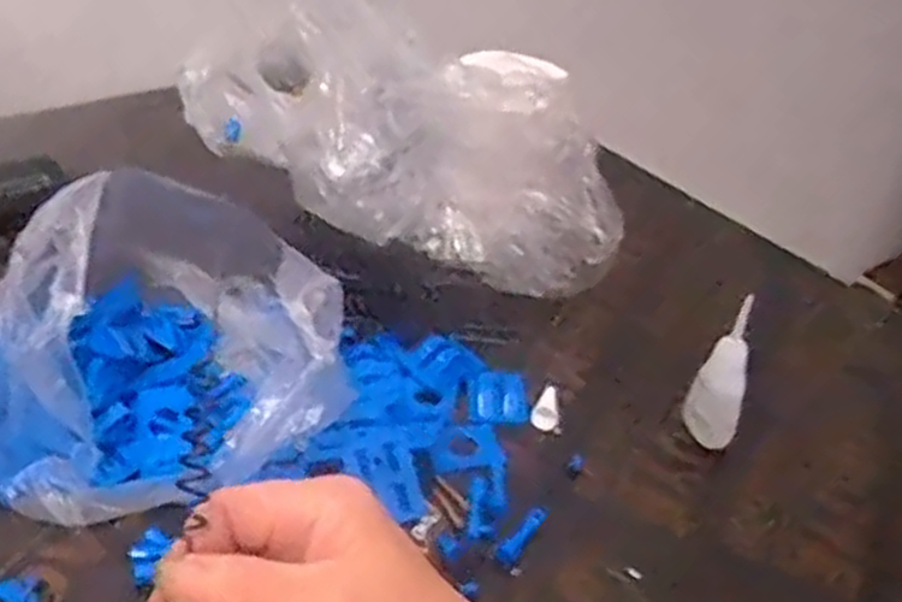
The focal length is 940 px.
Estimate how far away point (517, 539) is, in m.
0.474
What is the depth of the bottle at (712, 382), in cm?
52.9
